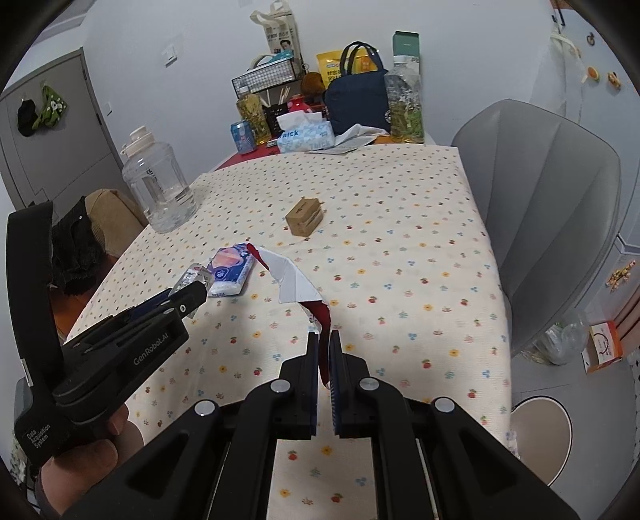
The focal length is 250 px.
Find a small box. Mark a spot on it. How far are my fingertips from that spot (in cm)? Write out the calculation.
Where the fingertips would meet: pixel (321, 341), depth ≈ 12.9 cm
Small box: pixel (303, 219), depth ≈ 30.2 cm
Forward = object depth - fingertip depth = 30.2 - 12.9 = 17.3 cm
Right of the fingertips ≈ -2.2 cm
Down from the fingertips ≈ -10.5 cm
Distance = √(forward² + right² + down²) = √(17.3² + (-2.2)² + (-10.5)²) = 20.4 cm
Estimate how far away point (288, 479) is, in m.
0.132
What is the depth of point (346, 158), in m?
0.490
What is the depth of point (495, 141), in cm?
42.5
